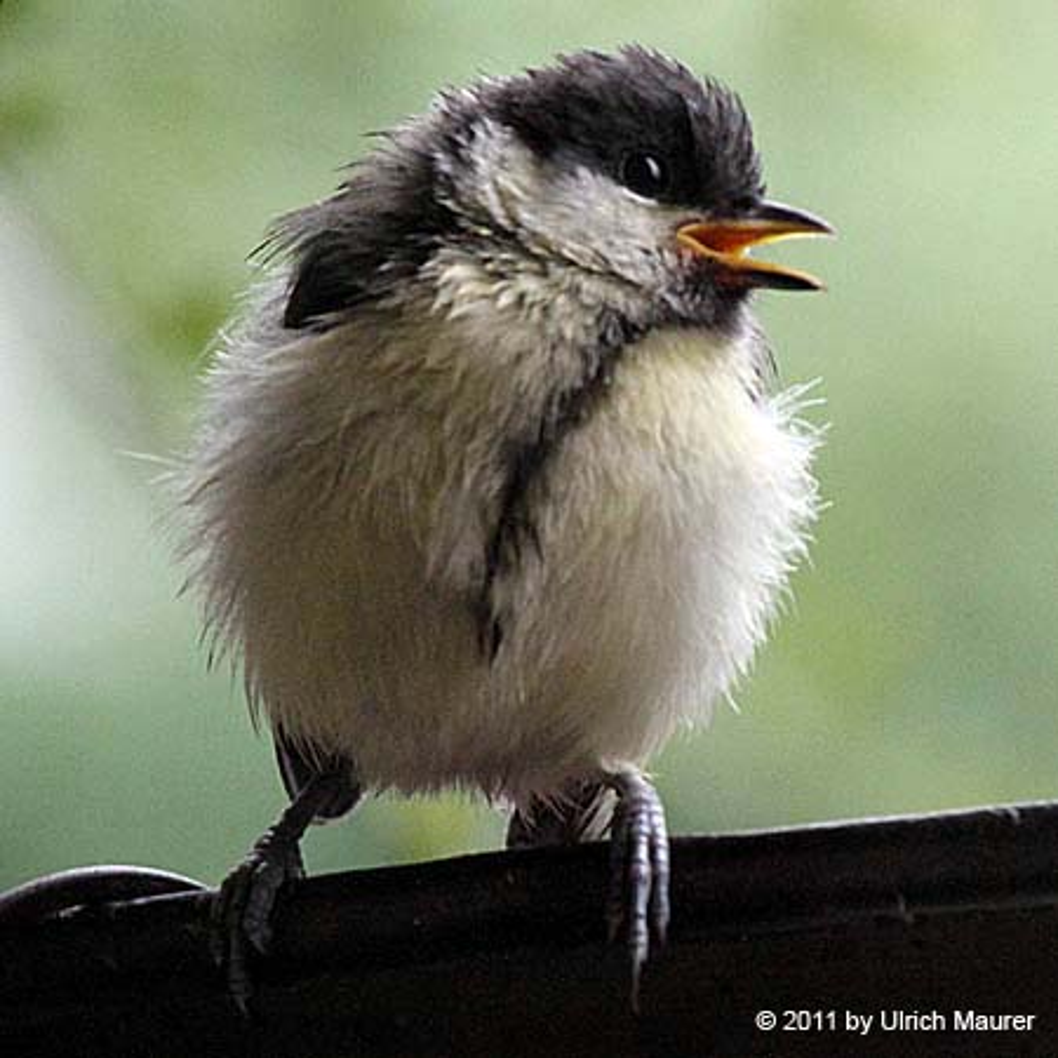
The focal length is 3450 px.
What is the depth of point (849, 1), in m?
0.309
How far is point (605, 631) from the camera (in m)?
0.317
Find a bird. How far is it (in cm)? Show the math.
Location: (501, 469)
Opposite edges: (240, 1005), (628, 45)
Span in pixels = √((628 - 240)² + (1005 - 45)²) = 1035 px
Physical span ≈ 9.6 cm
Distance from the camera = focal length · physical span / span in pixels = 3450 · 9.6 / 1035 = 32.0 cm
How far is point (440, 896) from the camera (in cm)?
26.3
